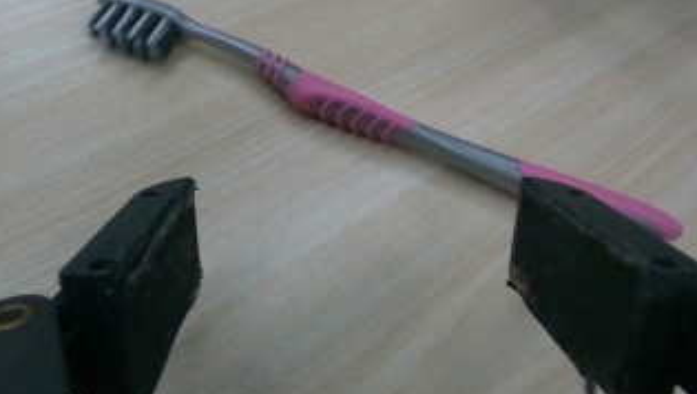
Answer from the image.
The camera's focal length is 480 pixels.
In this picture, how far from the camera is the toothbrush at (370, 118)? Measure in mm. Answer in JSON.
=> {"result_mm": 142}
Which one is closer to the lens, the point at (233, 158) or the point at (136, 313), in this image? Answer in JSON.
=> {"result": "point at (136, 313)"}
